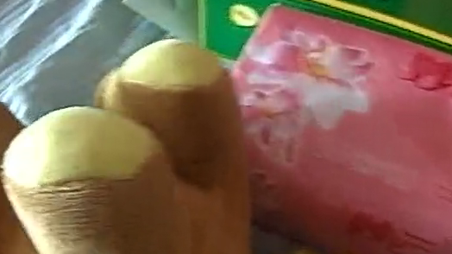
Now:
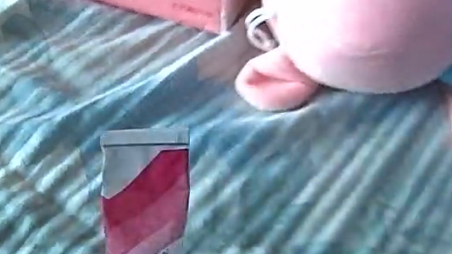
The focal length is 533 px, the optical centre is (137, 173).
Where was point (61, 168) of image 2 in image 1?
out of view
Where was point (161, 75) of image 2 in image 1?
out of view
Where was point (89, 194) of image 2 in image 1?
out of view
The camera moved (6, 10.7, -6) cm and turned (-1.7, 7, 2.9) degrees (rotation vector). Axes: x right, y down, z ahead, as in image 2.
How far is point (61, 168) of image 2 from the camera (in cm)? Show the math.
Same point in image 1: out of view, so can't triangulate
Estimated depth ≈ 22.3 cm
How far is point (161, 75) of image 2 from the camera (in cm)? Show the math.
Same point in image 1: out of view, so can't triangulate
Estimated depth ≈ 24.5 cm
